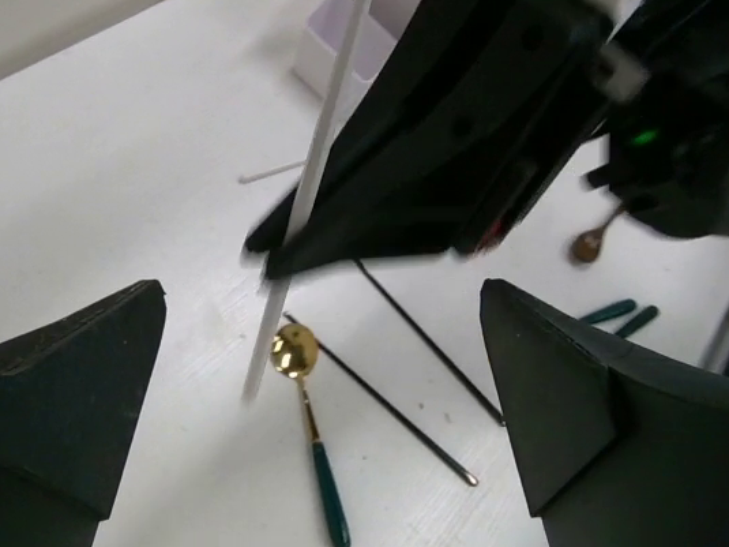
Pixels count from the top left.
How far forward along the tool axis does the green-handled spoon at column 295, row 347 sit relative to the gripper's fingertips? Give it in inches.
Roughly 5.4 inches.

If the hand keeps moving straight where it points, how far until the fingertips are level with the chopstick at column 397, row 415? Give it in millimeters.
Roughly 92 millimeters.

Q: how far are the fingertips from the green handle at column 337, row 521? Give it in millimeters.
Roughly 347 millimeters.

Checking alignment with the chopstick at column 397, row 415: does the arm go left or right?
Right.

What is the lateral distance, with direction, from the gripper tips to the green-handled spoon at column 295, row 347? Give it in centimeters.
Left by 3.2 centimeters.

